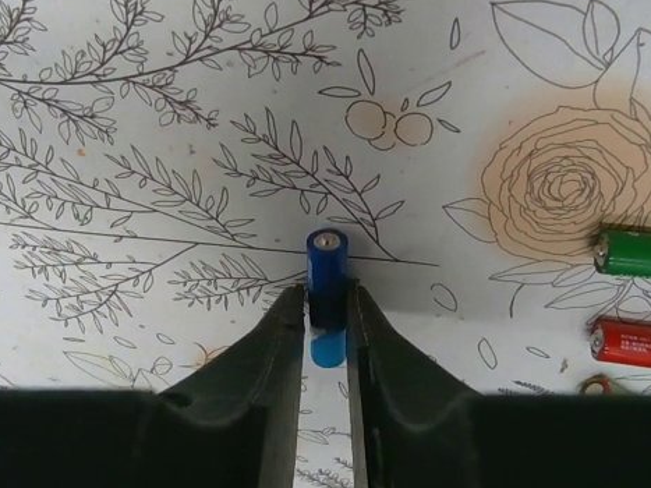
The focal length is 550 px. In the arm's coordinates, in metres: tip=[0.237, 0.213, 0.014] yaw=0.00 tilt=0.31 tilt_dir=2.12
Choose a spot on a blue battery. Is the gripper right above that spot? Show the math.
Blue battery: at (325, 244)
Going straight down, the gripper lands at: (325, 299)
Gap right in the picture ~ 0.001 m
Gap up in the picture ~ 0.021 m
Picture right, in the arm's axes = (cos(yaw), sin(yaw)) = (cos(0.00), sin(0.00)) = (1.000, 0.000)
Picture up, in the arm's axes = (-sin(yaw), cos(yaw)) = (0.000, 1.000)
Move = gap right * picture right + gap up * picture up = 0.001 * (1.000, 0.000) + 0.021 * (0.000, 1.000) = (0.001, 0.021) m
New position = tip + move = (0.237, 0.213) + (0.001, 0.021) = (0.238, 0.234) m
Distance to move = sqrt(0.001**2 + 0.021**2) = 0.021 m
Lined up (within 0.02 m)? 0.021 >= 0.02, so no
